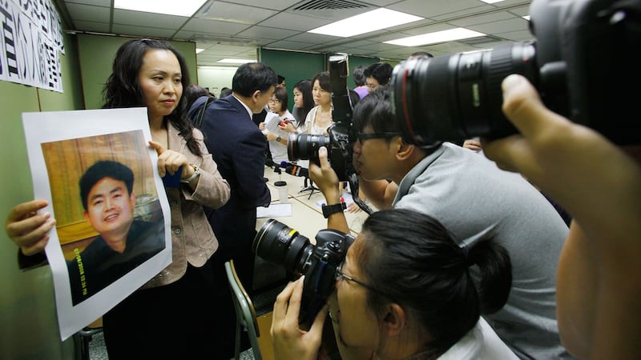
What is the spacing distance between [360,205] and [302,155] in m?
0.31

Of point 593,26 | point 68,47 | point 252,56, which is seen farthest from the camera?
point 252,56

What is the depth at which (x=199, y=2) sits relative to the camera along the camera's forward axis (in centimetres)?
351

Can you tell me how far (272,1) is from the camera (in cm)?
348

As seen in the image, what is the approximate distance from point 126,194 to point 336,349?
972mm

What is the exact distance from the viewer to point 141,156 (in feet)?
2.81

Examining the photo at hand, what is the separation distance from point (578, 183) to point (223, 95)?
409 centimetres

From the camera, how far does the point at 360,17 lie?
426cm

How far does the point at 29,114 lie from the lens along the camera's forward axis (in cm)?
60

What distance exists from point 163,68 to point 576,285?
1119 millimetres

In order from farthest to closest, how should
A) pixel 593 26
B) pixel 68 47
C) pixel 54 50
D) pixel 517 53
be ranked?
1. pixel 68 47
2. pixel 54 50
3. pixel 517 53
4. pixel 593 26

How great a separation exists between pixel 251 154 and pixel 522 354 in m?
1.25

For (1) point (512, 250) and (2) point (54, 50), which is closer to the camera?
(1) point (512, 250)

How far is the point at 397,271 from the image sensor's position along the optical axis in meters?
0.65

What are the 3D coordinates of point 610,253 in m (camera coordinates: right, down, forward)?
(0.31, 0.08, 0.35)

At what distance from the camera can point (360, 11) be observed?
3.96 m

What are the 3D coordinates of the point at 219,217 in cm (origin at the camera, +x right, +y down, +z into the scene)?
(-51, 19, 165)

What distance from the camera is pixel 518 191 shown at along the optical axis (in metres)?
0.85

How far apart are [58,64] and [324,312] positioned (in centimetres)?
291

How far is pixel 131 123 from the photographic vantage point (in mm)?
848

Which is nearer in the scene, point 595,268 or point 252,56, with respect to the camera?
point 595,268

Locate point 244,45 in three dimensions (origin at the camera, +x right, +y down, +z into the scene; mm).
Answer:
(-1430, -2549, 6199)

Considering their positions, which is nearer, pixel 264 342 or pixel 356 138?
pixel 356 138
